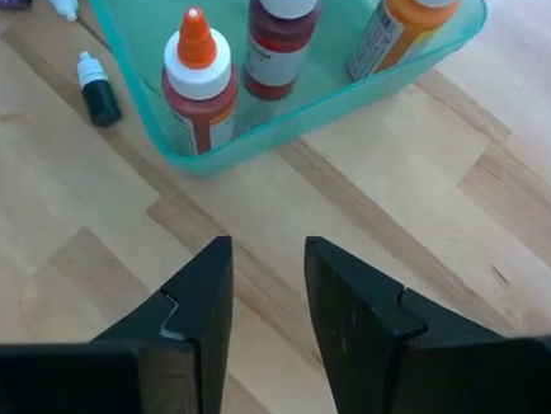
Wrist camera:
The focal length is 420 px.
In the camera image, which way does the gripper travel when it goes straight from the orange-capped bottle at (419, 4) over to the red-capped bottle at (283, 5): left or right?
Left

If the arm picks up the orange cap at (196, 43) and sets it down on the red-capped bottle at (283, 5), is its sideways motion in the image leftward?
No

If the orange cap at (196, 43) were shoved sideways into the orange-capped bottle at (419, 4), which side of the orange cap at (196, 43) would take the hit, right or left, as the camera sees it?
Right

